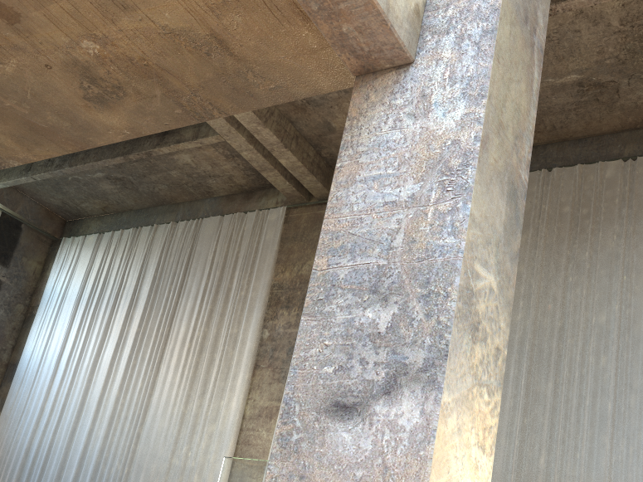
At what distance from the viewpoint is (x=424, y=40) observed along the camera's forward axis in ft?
11.8

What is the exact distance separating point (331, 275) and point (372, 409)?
682 mm

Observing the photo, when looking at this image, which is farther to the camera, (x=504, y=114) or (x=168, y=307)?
(x=168, y=307)

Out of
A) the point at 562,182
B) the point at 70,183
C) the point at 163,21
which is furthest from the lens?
the point at 70,183

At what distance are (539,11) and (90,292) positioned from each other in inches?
648

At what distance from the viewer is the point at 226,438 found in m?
14.0

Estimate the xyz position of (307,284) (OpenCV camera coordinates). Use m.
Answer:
(-0.29, 0.91, 15.09)

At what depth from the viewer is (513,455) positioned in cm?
1079

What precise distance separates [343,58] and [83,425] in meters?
14.9

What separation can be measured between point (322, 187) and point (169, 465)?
21.5 feet

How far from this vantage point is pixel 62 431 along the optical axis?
1672 cm

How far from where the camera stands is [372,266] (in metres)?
3.09

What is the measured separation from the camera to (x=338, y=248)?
3.24m

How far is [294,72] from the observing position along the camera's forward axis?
4.65m

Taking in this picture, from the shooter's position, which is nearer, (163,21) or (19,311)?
(163,21)

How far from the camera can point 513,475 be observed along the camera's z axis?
10.6m

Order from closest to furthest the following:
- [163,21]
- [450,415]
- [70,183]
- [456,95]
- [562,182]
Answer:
[450,415]
[456,95]
[163,21]
[562,182]
[70,183]

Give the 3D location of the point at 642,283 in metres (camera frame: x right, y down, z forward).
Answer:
(4.97, 0.65, 11.13)

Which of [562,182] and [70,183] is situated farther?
[70,183]

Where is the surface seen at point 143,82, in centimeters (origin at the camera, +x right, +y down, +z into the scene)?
(-118, -103, 508)

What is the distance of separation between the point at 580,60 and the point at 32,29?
9.11 meters

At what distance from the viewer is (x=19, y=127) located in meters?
5.93

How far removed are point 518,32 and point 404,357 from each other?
1.79 meters
